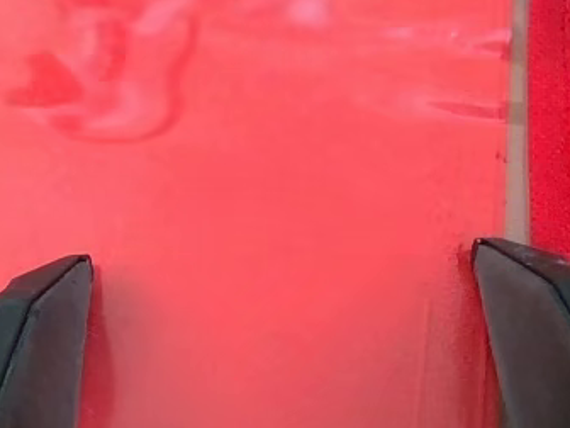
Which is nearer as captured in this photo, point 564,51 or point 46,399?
point 46,399

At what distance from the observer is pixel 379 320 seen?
0.127 m

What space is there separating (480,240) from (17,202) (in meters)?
0.091

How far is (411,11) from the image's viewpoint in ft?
0.532

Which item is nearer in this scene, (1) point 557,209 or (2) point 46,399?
(2) point 46,399

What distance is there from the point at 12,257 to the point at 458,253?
87 mm

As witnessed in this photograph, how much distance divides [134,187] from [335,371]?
0.055m

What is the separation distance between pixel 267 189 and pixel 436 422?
0.055m

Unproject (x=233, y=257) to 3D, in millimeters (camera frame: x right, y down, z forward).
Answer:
(-10, 9, 132)

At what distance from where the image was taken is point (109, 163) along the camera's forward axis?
140mm

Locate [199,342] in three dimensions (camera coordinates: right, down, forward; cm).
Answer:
(-1.6, 2.4, 12.3)

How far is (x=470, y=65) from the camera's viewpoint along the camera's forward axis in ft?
0.508

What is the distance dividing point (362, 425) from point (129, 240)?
0.185ft

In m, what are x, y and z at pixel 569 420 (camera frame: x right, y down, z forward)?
(0.036, 0.027, 0.088)

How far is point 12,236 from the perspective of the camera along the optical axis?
13.0 cm

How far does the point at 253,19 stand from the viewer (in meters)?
0.160

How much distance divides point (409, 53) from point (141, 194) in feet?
0.226

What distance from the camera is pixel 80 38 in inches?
6.13

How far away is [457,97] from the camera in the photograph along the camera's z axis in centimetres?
15.1

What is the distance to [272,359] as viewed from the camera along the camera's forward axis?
12.3 cm
